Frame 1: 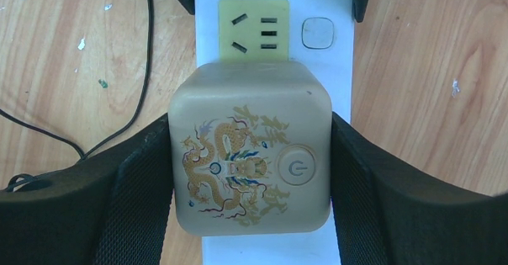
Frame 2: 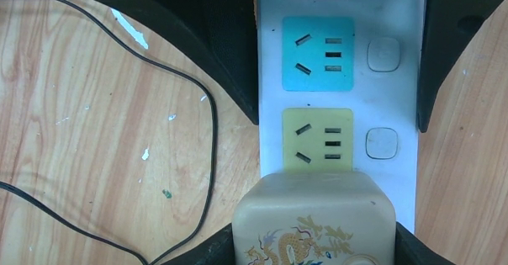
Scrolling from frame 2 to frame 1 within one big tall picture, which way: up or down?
down
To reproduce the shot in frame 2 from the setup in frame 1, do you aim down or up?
up
